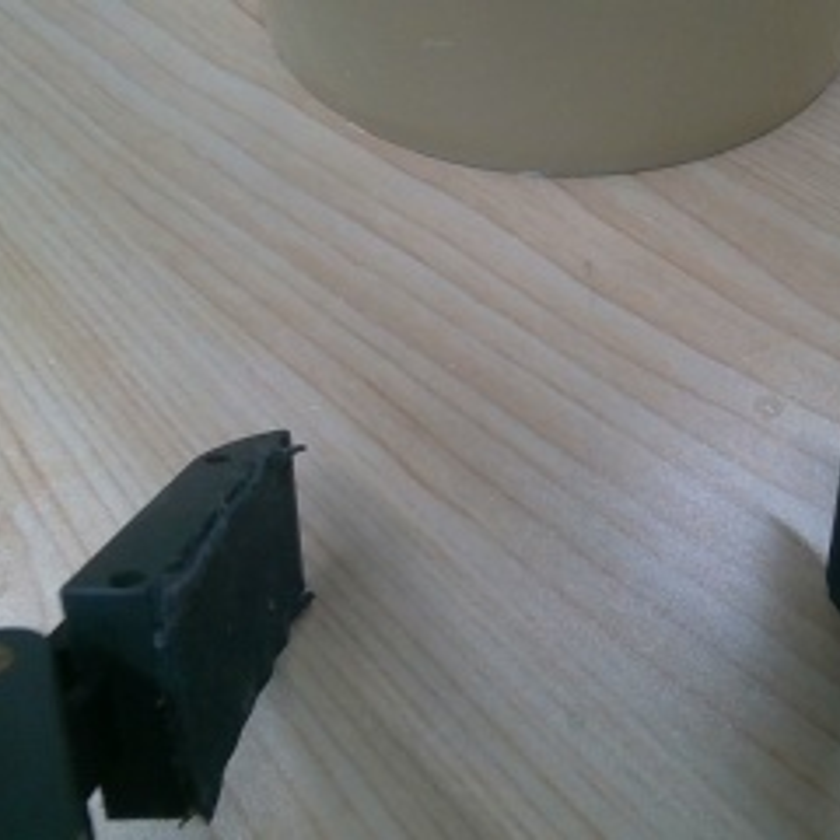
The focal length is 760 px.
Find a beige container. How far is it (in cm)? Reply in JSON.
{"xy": [523, 85], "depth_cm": 12.6}
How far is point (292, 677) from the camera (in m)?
0.098
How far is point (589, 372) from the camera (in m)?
0.121
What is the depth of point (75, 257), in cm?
13.4
